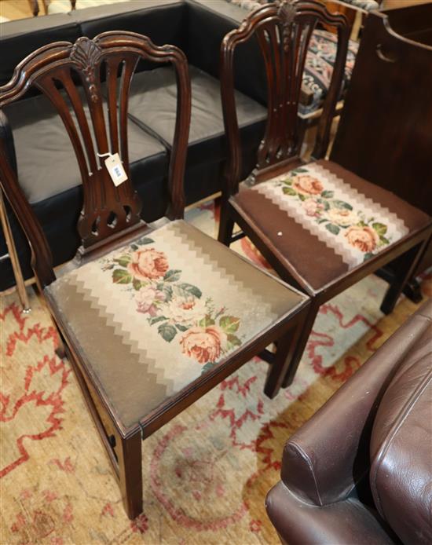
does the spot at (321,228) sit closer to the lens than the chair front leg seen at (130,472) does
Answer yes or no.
no
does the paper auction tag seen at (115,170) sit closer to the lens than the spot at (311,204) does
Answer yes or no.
yes
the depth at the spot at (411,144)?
The depth is 206cm.
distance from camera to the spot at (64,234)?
It's 209cm away.
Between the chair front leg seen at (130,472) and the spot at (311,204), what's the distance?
Looks like 94cm.
